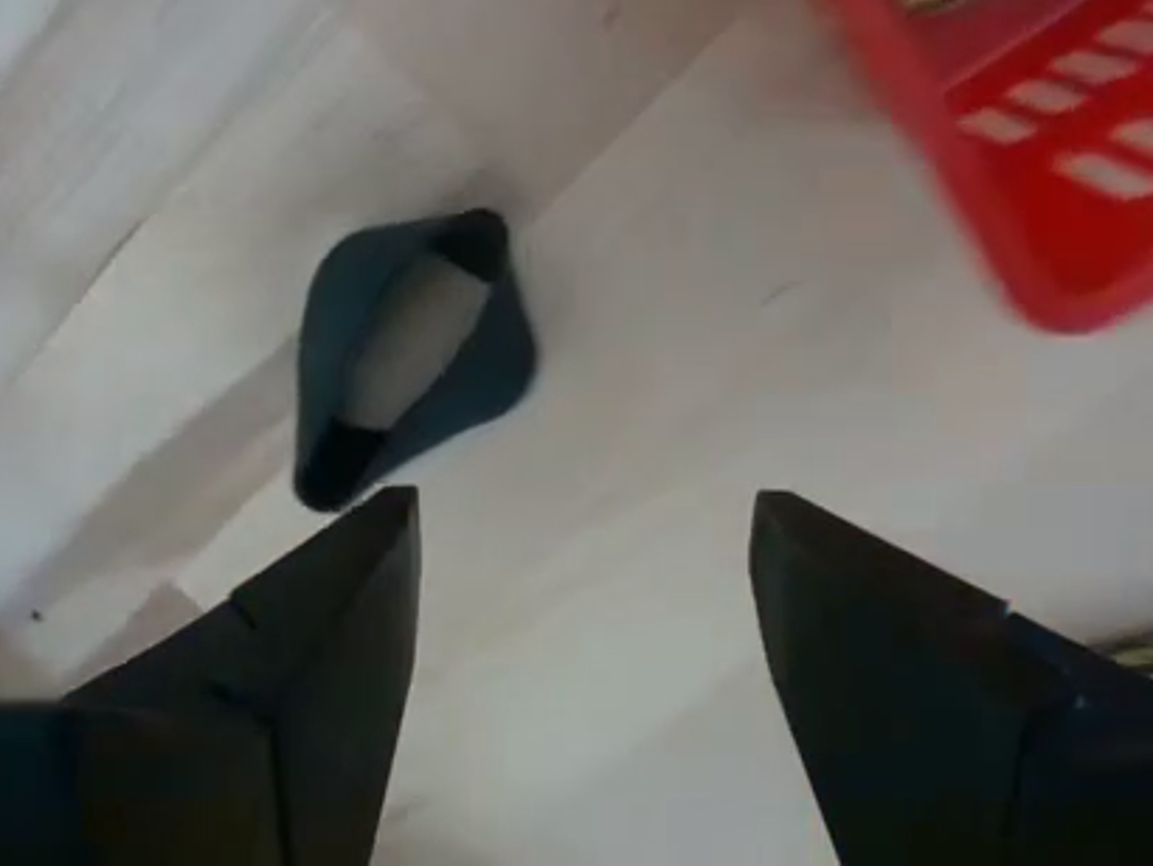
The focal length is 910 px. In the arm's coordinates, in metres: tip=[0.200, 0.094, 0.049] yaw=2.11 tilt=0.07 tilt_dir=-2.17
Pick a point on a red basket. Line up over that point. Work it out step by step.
Red basket: at (1050, 192)
Where the gripper would land: (562, 388)
Error right in the image ≈ 0.051 m
Error up in the image ≈ 0.040 m
Image right, in the arm's axes = (cos(yaw), sin(yaw)) = (cos(2.11), sin(2.11)) = (-0.513, 0.858)
Image up, in the arm's axes = (-sin(yaw), cos(yaw)) = (-0.858, -0.513)
Move = error right × image right + error up × image up = 0.051 × (-0.513, 0.858) + 0.040 × (-0.858, -0.513) = (-0.060, 0.023) m
Target = tip + move = (0.200, 0.094) + (-0.060, 0.023) = (0.140, 0.117) m
Distance to move = √((-0.060)² + 0.023²) = 0.064 m
Lined up already (within 0.02 m)? 0.064 ≥ 0.02, so no
